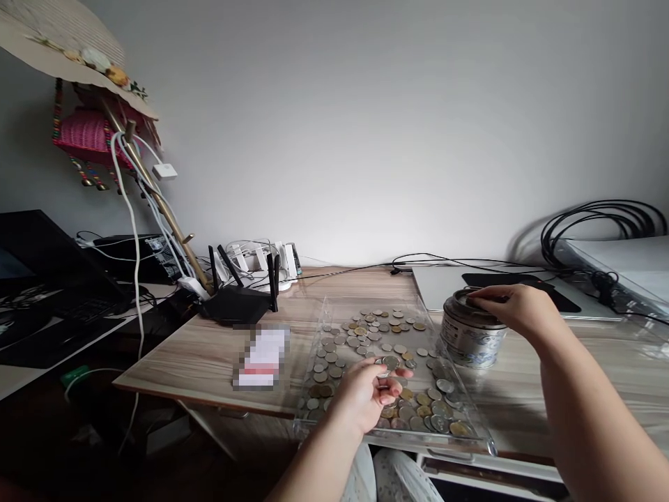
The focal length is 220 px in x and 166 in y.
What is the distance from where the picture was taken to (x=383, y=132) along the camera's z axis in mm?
1208

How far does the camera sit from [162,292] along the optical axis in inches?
34.04

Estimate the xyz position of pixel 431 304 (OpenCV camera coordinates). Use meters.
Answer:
(0.242, 0.180, 0.564)

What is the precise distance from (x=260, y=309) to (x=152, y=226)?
766 millimetres

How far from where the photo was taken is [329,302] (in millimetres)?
616

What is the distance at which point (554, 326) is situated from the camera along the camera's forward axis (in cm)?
27.6

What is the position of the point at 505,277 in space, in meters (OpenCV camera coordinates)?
(0.499, 0.104, 0.671)

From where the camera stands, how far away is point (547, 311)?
287 millimetres

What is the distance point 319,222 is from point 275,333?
35.27 inches

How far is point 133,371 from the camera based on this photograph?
1.448 feet

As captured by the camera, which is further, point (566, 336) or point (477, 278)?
point (477, 278)

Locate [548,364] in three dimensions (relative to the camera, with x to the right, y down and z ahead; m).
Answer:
(0.247, 0.177, 0.269)

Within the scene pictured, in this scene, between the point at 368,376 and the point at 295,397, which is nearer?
the point at 368,376

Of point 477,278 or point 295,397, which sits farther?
point 477,278

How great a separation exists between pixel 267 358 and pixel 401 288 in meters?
0.44

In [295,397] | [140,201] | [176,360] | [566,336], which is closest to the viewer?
[566,336]

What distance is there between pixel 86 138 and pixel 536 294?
3.465ft

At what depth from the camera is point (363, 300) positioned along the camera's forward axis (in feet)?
2.06

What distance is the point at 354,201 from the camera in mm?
1258

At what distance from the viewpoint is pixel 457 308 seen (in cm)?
36.8

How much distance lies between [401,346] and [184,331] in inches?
20.67

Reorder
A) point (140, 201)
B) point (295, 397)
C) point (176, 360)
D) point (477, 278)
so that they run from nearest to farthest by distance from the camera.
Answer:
point (295, 397), point (176, 360), point (477, 278), point (140, 201)

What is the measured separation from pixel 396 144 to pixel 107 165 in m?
1.29
